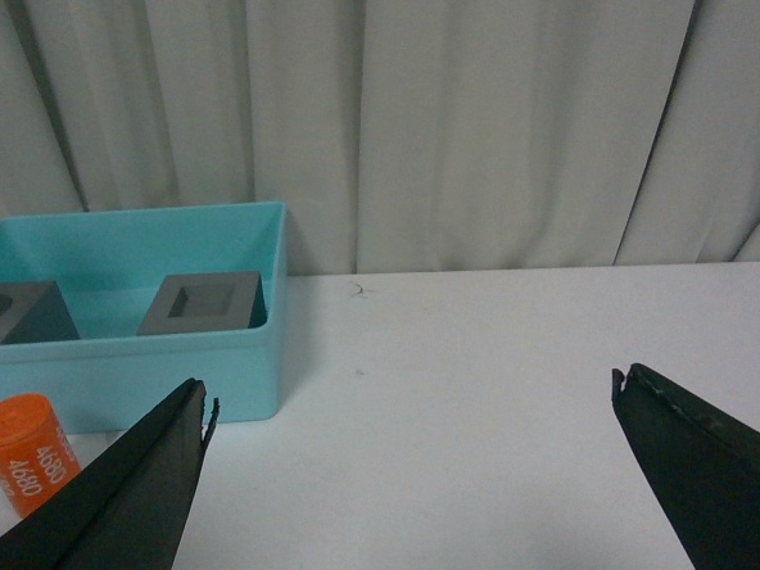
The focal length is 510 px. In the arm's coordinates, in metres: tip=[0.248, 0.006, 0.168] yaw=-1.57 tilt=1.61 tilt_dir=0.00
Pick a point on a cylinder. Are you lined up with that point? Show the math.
Cylinder: at (22, 452)
Where the gripper would land, going straight down: below the image
Offset right in the image ≈ -0.220 m
Offset up in the image ≈ 0.150 m
Image right, in the arm's axes = (cos(yaw), sin(yaw)) = (cos(-1.57), sin(-1.57)) = (0.001, -1.000)
Image up, in the arm's axes = (-sin(yaw), cos(yaw)) = (1.000, 0.001)
Move = offset right × image right + offset up × image up = -0.220 × (0.001, -1.000) + 0.150 × (1.000, 0.001) = (0.150, 0.220) m
New position = tip + move = (0.248, 0.006) + (0.150, 0.220) = (0.398, 0.226) m
Distance to move = √(0.150² + 0.220²) = 0.266 m
Lined up (within 0.02 m)? 0.266 ≥ 0.02, so no
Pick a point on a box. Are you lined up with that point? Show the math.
Box: at (120, 365)
Where the gripper would land, going straight down: below the image
Offset right in the image ≈ -0.184 m
Offset up in the image ≈ 0.223 m
Image right, in the arm's axes = (cos(yaw), sin(yaw)) = (cos(-1.57), sin(-1.57)) = (0.001, -1.000)
Image up, in the arm's axes = (-sin(yaw), cos(yaw)) = (1.000, 0.001)
Move = offset right × image right + offset up × image up = -0.184 × (0.001, -1.000) + 0.223 × (1.000, 0.001) = (0.223, 0.184) m
New position = tip + move = (0.248, 0.006) + (0.223, 0.184) = (0.471, 0.190) m
Distance to move = √(0.223² + 0.184²) = 0.289 m
Lined up (within 0.02 m)? 0.289 ≥ 0.02, so no
